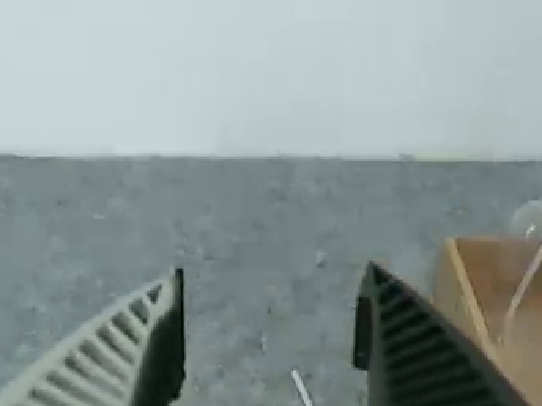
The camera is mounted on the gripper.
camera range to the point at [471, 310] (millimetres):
367
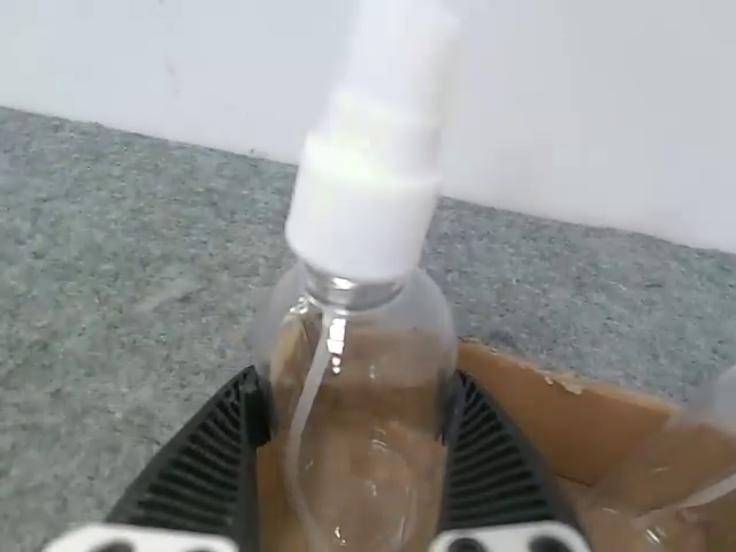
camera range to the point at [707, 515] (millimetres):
167
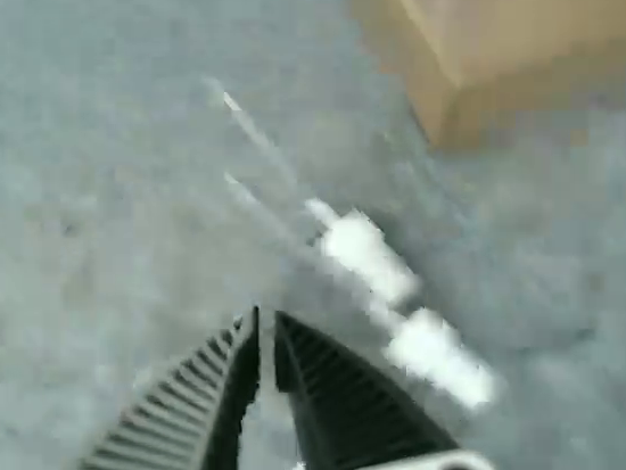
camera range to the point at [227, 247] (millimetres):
222
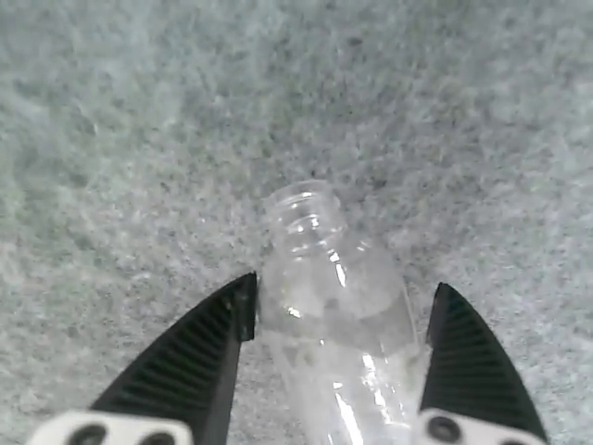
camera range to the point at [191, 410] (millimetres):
81
